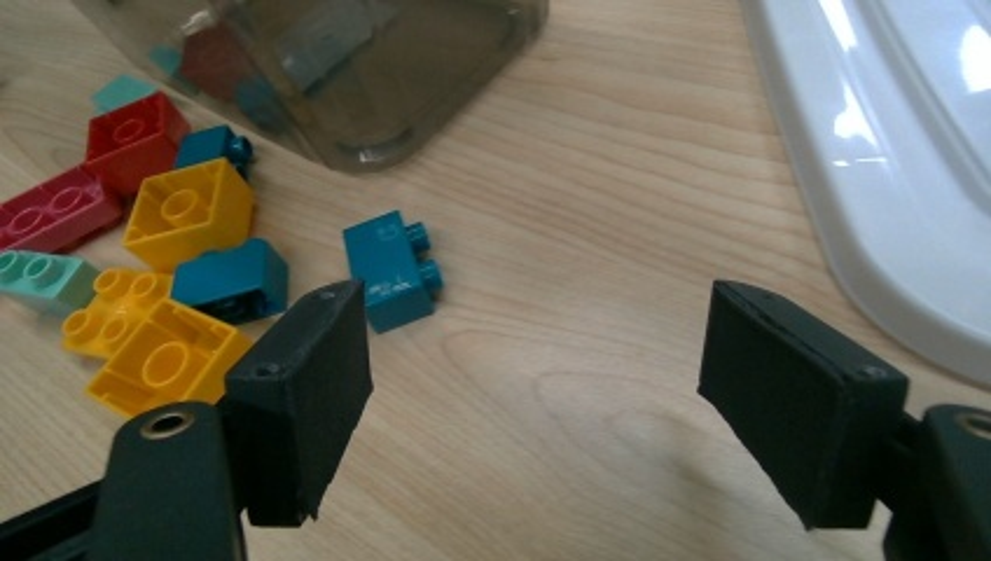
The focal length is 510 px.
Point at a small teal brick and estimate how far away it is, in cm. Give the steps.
Pixel: (386, 244)
Opposite edges: (376, 217), (413, 318)
Span in pixels = sqrt((413 - 376)^2 + (318 - 217)^2) = 108 px
Real span ≈ 3.4 cm
Distance from the camera = focal length * real span / span in pixels = 510 * 3.4 / 108 = 16.1 cm
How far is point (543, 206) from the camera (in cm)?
16.9
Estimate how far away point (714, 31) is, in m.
0.202
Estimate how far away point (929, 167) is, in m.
0.145
